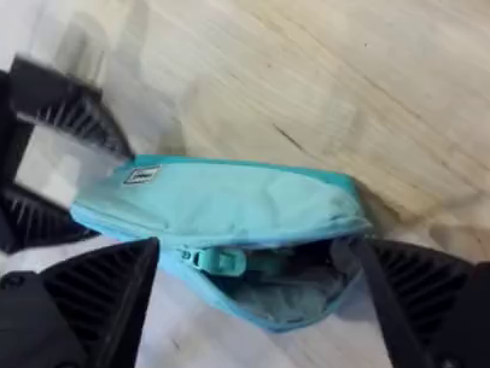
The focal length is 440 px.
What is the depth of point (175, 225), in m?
0.281
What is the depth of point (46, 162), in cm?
48.0
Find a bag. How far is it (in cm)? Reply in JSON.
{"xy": [255, 223], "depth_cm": 25.4}
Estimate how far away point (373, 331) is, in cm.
30.7
